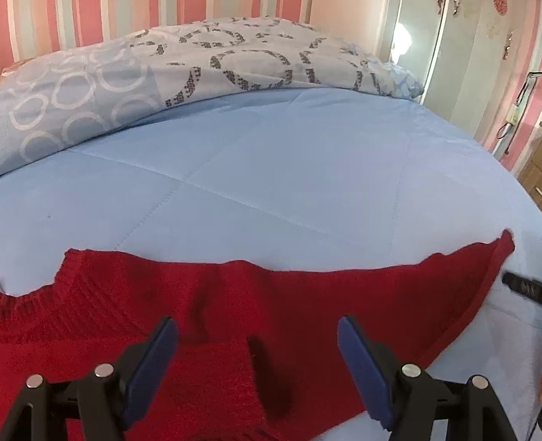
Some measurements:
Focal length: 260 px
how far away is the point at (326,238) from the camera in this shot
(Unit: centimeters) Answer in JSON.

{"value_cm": 26.4}

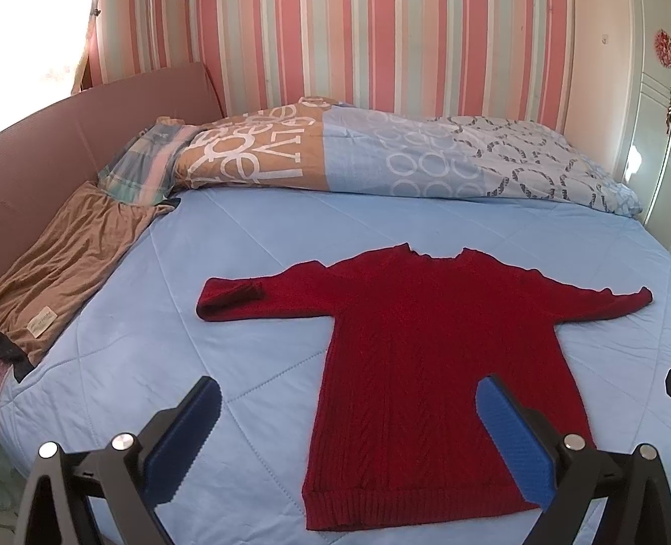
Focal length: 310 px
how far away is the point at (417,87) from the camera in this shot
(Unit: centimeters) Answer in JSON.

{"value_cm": 149.8}

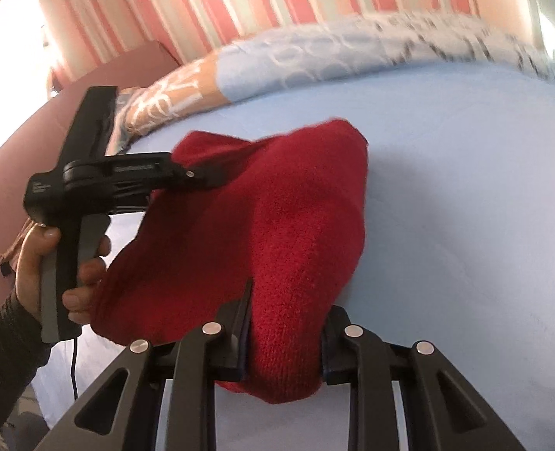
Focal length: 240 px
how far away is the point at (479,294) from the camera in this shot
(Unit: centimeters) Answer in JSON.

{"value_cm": 13.2}

